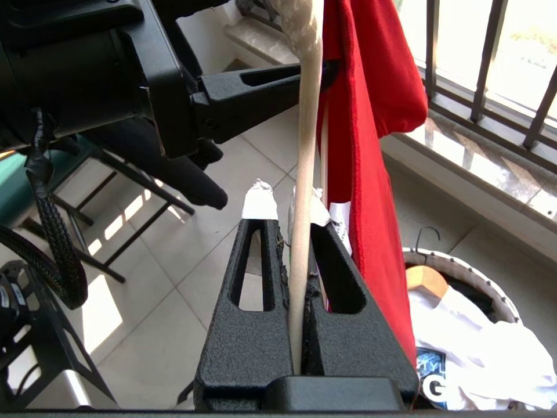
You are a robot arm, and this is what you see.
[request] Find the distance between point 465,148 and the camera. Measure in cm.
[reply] ~101.4 cm
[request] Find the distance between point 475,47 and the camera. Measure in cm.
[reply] ~86.4 cm
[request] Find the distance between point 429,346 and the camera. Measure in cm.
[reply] ~76.2 cm
